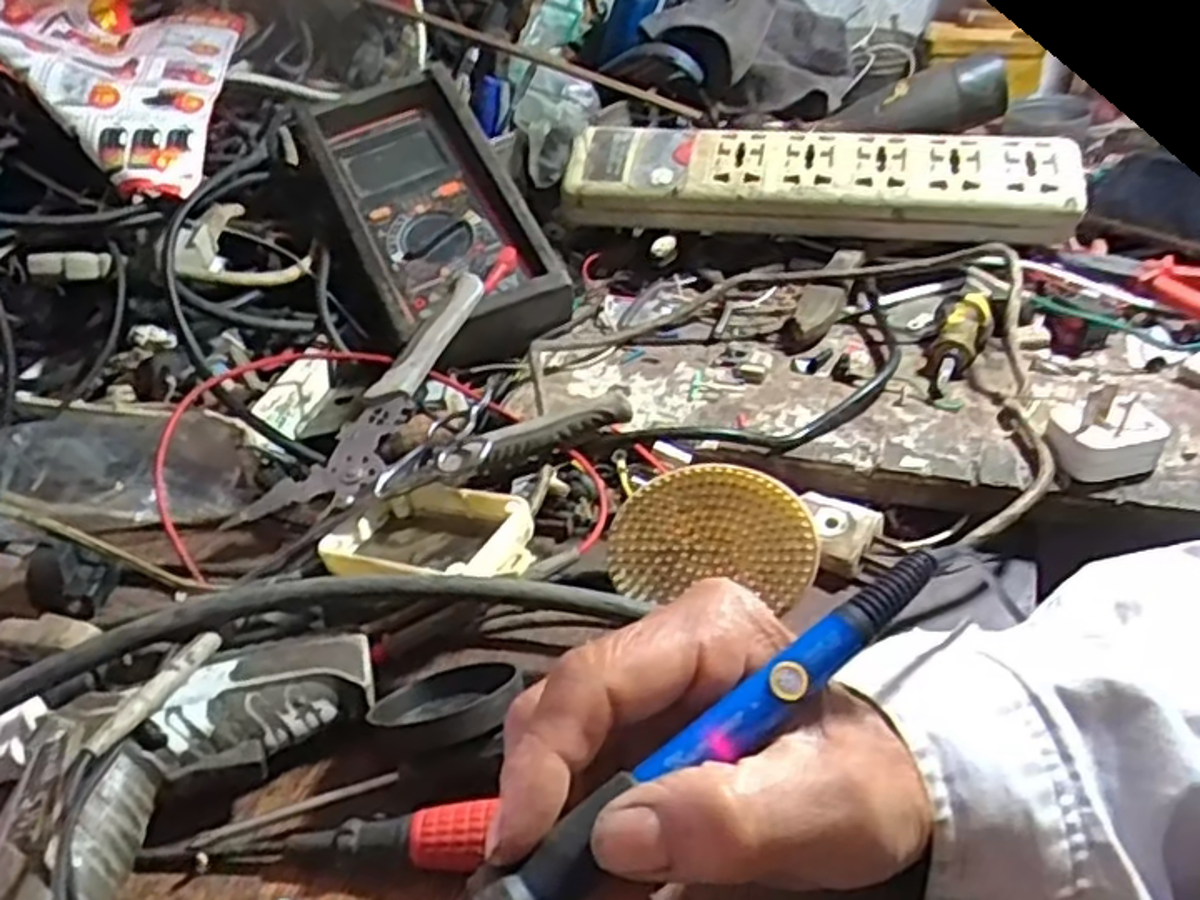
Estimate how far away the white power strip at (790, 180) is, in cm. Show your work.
Edge pixels: (560, 180), (1086, 193)
True span ≈ 38.3 cm
Span in pixels = √((1086 − 560)² + (193 − 180)²) = 526 px
Focal length ≈ 940 px
Distance from the camera = focal length × true span ÷ span in pixels = 940 × 38.3 ÷ 526 = 68.4 cm
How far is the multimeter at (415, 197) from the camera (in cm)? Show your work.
Edge pixels: (344, 98), (504, 360)
True span ≈ 20.0 cm
Span in pixels = √((504 − 344)² + (360 − 98)²) = 307 px
Distance from the camera = focal length × true span ÷ span in pixels = 940 × 20.0 ÷ 307 = 61.2 cm
